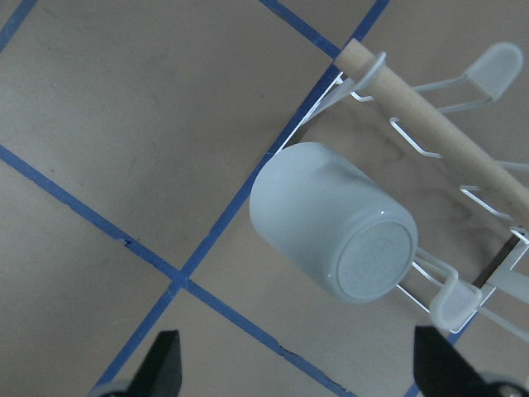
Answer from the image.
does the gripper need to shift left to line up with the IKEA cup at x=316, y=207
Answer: no
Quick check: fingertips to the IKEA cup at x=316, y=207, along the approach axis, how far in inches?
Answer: 1.5 in
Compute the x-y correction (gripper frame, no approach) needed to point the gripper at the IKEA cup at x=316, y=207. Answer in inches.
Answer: right 0.5 in; up 2.0 in
